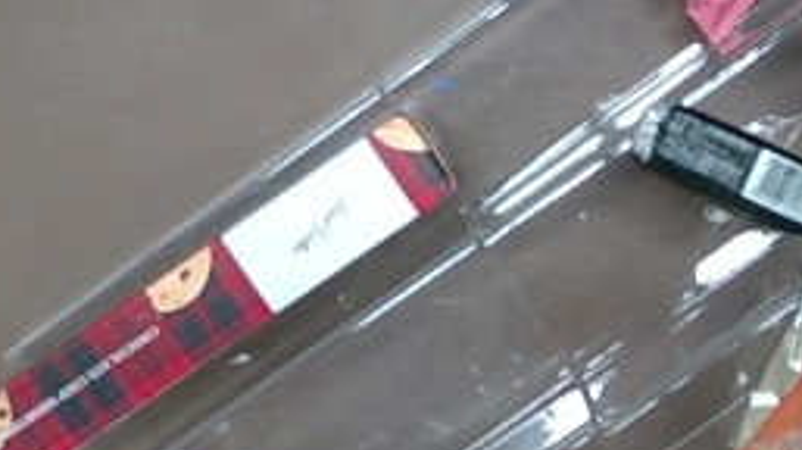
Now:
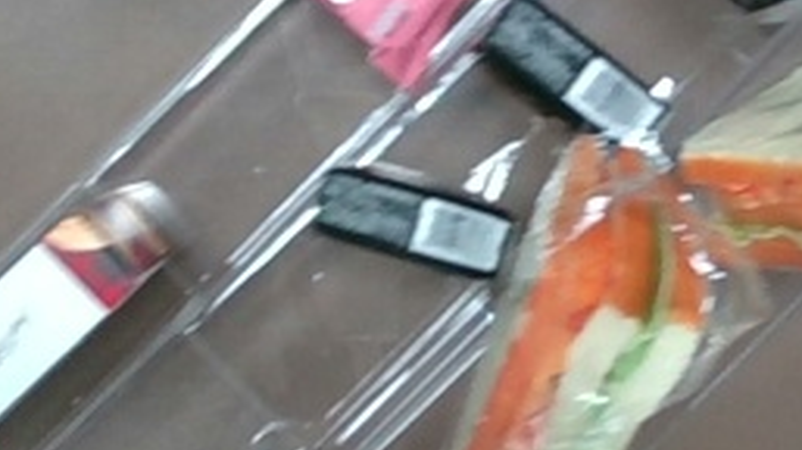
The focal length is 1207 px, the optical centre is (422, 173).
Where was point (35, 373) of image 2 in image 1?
[342, 261]
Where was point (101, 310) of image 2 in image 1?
[414, 210]
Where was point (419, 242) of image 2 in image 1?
[750, 189]
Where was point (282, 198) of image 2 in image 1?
[565, 131]
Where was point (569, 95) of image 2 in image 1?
out of view
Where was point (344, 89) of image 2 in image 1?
[640, 35]
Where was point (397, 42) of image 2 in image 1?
out of view
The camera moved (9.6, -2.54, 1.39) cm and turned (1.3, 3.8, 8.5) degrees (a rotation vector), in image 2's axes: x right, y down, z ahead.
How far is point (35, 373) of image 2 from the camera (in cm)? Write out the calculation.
Same point in image 1: (342, 261)
Lens distortion: small
Without the rotation = (342, 261) rotated by (-1.3, -3.8, -8.5) degrees = (277, 306)
Disparity in x = 277 - 35 = 242 px
Pixels from centre = 277 - 422 = -145 px
Depth = (focal length × move right - pixels from centre × move ahead) / disparity = (1207 × 9.6 - (-145) × 1.39) / 242 = (11587.2 - (-201.55)) / 242 = 11788.75 / 242 = 48.7 cm
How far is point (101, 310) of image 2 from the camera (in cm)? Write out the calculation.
Same point in image 1: (414, 210)
Lens distortion: small
Without the rotation = (414, 210) rotated by (-1.3, -3.8, -8.5) degrees = (342, 244)
Disparity in x = 342 - 101 = 241 px
Pixels from centre = 342 - 422 = -80 px
Depth = (focal length × move right - pixels from centre × move ahead) / disparity = (1207 × 9.6 - (-80) × 1.39) / 241 = (11587.2 - (-111.2)) / 241 = 11698.4 / 241 = 48.5 cm
